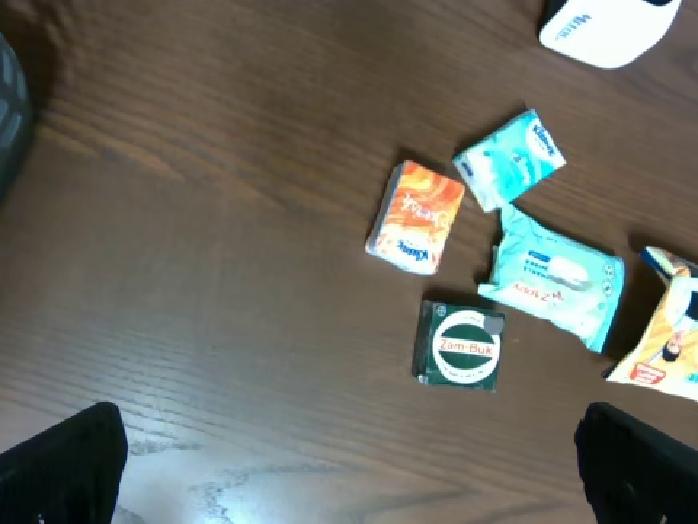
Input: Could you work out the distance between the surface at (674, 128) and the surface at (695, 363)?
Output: 21.7 cm
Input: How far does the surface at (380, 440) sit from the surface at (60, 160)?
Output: 31.0 cm
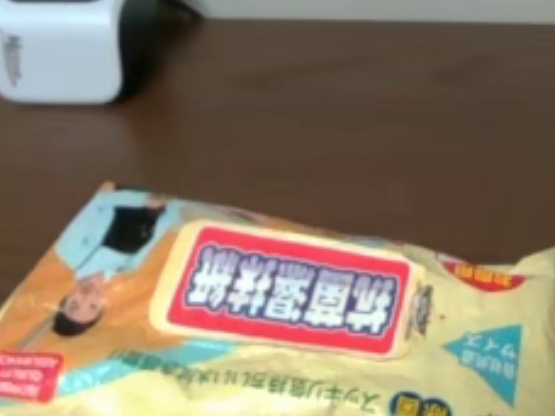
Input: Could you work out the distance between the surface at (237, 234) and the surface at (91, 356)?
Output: 6.6 cm
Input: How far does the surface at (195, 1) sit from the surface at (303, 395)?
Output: 42.2 cm
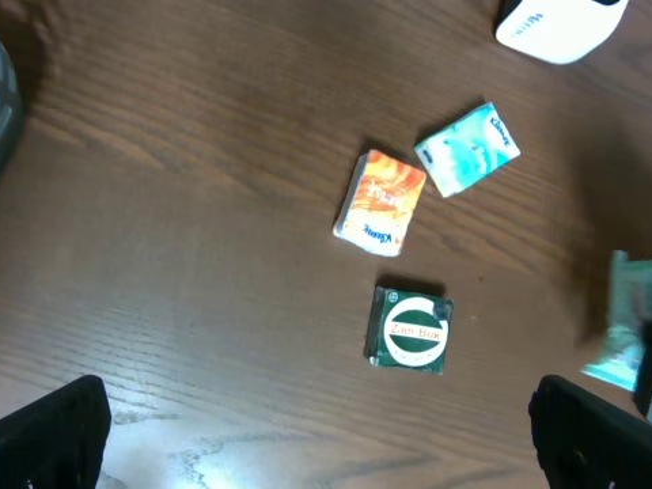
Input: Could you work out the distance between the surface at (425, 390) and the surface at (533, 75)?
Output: 31.2 cm
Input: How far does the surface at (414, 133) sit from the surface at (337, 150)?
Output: 7.3 cm
